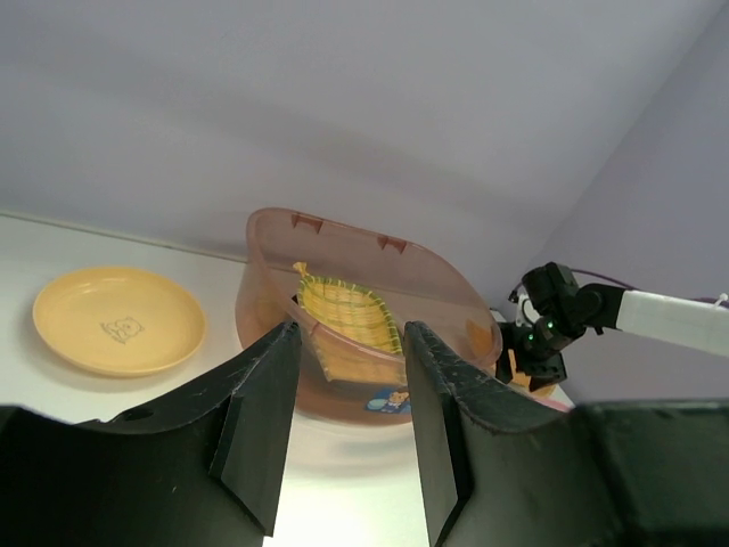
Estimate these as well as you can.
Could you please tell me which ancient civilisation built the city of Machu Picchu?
Machu Picchu was built by the Inca.

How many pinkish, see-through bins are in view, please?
Just one.

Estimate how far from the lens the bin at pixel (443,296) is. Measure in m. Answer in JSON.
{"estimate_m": 0.829}

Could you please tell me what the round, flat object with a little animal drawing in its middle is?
It is a yellow plate.

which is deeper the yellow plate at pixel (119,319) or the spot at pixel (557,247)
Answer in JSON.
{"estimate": "spot at pixel (557,247)"}

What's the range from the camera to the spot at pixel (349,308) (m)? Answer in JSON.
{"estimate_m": 0.739}

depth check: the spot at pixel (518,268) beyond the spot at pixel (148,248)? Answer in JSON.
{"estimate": true}

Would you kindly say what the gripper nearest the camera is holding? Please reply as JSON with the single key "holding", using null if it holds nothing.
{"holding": null}

